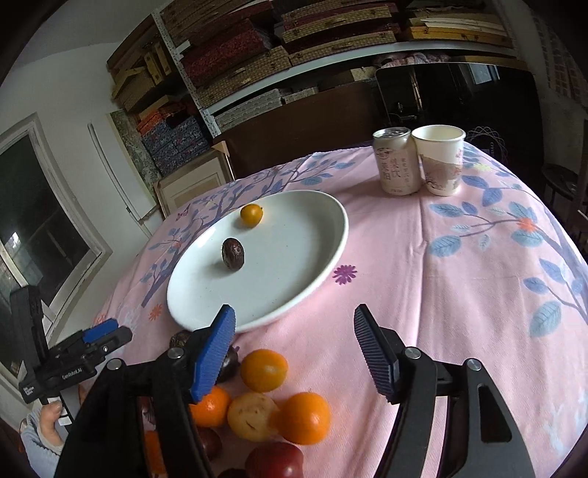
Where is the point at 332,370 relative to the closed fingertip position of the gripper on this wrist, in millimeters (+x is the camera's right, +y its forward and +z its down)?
(28, 31, 58)

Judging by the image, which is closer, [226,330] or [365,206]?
[226,330]

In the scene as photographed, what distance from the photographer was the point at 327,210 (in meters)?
0.29

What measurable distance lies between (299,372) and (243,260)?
0.18 m

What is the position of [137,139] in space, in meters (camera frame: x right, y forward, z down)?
(-1.155, 1.206, -0.811)

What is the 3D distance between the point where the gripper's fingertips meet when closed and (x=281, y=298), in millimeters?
102

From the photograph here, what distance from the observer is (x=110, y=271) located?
102.9 centimetres

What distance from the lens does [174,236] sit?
519 millimetres

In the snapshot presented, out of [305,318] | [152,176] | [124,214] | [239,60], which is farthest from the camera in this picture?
[152,176]

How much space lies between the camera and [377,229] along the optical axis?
0.26m

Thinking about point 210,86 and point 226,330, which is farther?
point 210,86

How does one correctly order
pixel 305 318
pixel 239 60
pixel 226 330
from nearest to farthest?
1. pixel 226 330
2. pixel 305 318
3. pixel 239 60

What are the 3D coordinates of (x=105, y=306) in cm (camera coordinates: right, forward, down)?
(-44.9, 38.2, 13.3)

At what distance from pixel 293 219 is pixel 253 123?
96.5 cm

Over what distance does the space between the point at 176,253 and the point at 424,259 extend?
0.45 m

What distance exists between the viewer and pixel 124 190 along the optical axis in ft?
3.78

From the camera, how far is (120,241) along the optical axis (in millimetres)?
1132

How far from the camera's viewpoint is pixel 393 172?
276 mm

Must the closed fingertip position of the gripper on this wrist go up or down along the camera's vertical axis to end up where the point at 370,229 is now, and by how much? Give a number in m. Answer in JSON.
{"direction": "up", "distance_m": 0.062}

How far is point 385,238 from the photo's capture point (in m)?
0.24

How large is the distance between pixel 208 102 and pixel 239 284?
3.884 ft

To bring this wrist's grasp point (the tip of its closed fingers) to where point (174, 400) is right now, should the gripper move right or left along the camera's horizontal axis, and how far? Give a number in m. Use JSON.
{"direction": "left", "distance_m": 0.038}

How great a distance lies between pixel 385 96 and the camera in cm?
76.0

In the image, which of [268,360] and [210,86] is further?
[210,86]

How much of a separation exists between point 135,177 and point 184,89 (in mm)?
787

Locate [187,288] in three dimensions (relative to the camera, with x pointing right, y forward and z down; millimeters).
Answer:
(-153, 294, 53)

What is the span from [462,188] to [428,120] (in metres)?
0.81
